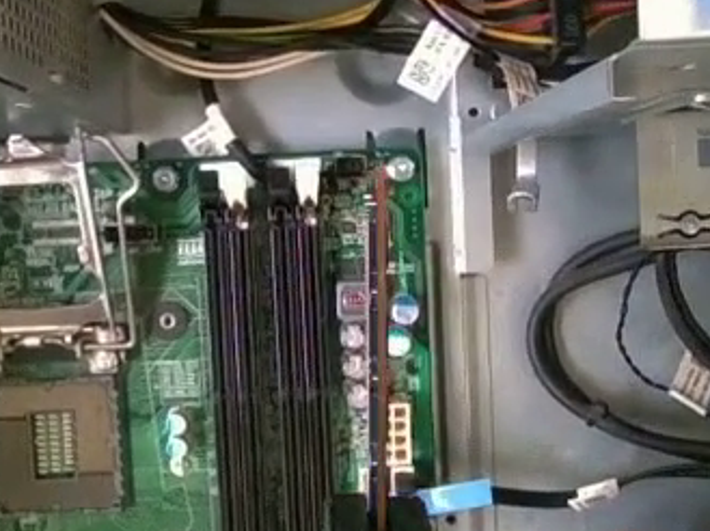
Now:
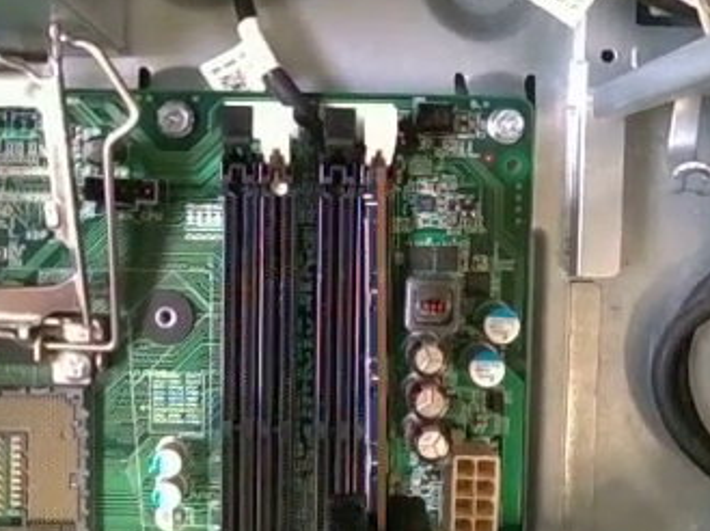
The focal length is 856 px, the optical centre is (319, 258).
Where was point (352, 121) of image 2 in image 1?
[287, 176]
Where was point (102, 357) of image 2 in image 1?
[124, 352]
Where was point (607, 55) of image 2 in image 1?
[473, 111]
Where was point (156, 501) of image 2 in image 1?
[170, 453]
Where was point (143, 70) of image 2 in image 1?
[140, 144]
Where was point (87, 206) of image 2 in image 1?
[107, 245]
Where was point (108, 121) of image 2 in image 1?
[118, 184]
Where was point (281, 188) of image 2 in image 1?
[243, 224]
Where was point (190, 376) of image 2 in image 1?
[188, 362]
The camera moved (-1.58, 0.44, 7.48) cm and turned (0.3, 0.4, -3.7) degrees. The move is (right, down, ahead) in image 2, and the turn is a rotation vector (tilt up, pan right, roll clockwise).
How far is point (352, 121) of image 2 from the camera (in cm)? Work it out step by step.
Same point in image 1: (287, 176)
Lens distortion: small
With the camera's turn undone = (287, 176) rotated by (-0.3, -0.4, 3.7) degrees = (286, 178)
Disparity in x = 286 - 352 = -66 px
Pixels from centre = 286 - 319 = -33 px
Depth = (focal length × move right - pixels from centre × move ahead) / disparity = (856 × (-1.58) - (-33) × 7.48) / (-66) = (-1352.48 - (-246.84)) / (-66) = -1105.64 / (-66) = 16.8 cm
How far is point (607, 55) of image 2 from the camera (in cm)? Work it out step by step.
Same point in image 1: (473, 111)
Lens distortion: small
With the camera's turn undone = (473, 111) rotated by (-0.3, -0.4, 3.7) degrees = (476, 126)
Disparity in x = 476 - 607 = -131 px
Pixels from centre = 476 - 319 = 157 px
Depth = (focal length × move right - pixels from centre × move ahead) / disparity = (856 × (-1.58) - 157 × 7.48) / (-131) = (-1352.48 - 1174.36) / (-131) = -2526.84 / (-131) = 19.3 cm
